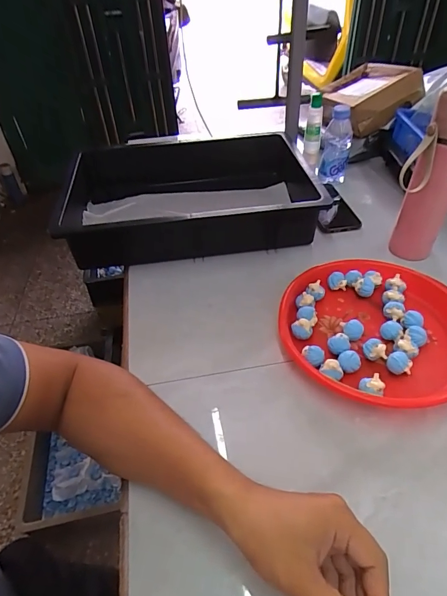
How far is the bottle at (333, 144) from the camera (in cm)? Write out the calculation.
Endpoints: (345, 105), (328, 183)
Actual size ≈ 16.7 cm
Apparent size = √((345 - 328)² + (183 - 105)²) = 80 px
Focal length ≈ 380 px
Depth = focal length · actual size / apparent size = 380 · 16.7 / 80 = 79.3 cm
